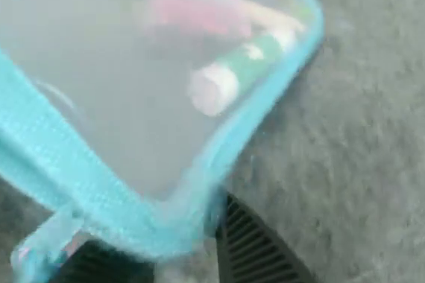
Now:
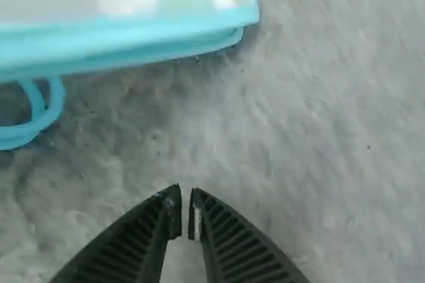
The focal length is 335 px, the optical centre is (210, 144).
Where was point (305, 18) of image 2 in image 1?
[367, 29]
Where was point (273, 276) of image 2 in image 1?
on the gripper
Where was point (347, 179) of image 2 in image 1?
[410, 195]
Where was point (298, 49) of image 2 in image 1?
[359, 63]
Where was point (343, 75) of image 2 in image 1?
[409, 85]
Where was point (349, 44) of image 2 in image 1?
[416, 51]
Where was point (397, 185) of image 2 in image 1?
out of view
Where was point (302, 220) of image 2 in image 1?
[362, 237]
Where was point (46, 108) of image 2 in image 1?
moved
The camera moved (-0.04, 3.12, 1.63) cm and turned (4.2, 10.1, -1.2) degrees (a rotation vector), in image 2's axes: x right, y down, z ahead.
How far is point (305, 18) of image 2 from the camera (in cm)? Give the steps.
Same point in image 1: (367, 29)
Lens distortion: small
Without the rotation = (367, 29) rotated by (-4.2, -10.1, 1.2) degrees = (299, 64)
Shift in y = 64 - 18 = 46 px
Pixels from centre = 64 - 144 = -80 px
Depth = (focal length * move down - pixels from centre * move ahead) / shift = (335 * 3.12 - (-80) * 1.63) / 46 = (1045.2 - (-130.4)) / 46 = 1175.6 / 46 = 25.6 cm
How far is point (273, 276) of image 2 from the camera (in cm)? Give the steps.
Same point in image 1: it moves with the camera, so can't triangulate
Depth ~ 8.7 cm
